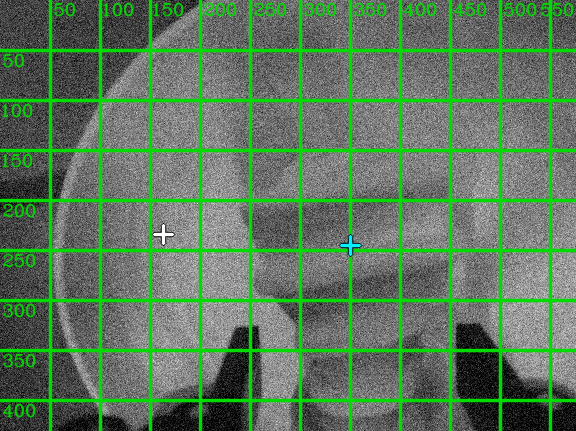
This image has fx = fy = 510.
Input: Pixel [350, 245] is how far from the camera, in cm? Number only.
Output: 12.3
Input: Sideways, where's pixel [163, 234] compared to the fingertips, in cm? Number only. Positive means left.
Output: 6.3
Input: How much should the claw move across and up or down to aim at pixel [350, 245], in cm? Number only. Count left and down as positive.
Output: [0.4, -4.3]
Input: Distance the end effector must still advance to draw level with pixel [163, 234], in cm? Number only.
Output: 1.2
